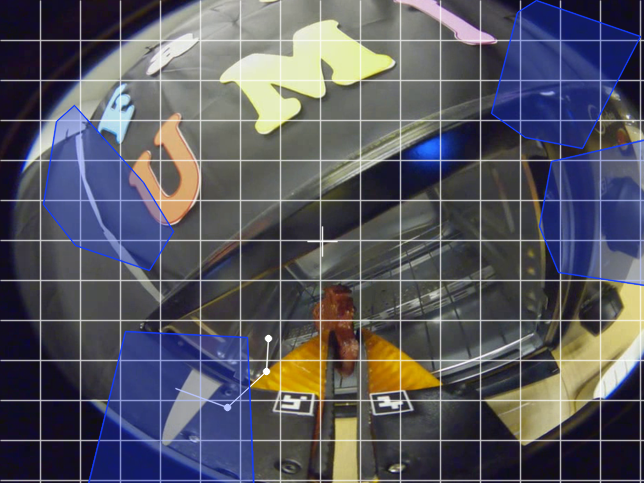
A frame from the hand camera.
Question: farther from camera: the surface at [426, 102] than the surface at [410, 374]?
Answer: yes

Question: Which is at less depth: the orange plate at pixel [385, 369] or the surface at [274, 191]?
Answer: orange plate at pixel [385, 369]

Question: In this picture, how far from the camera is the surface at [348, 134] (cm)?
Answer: 39.2

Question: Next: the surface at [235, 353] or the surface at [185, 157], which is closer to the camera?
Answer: surface at [235, 353]

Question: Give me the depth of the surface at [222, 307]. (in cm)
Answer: 20.3

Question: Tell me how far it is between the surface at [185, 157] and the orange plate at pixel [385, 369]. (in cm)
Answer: 63.0

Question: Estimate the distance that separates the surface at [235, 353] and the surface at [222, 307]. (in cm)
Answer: 5.5

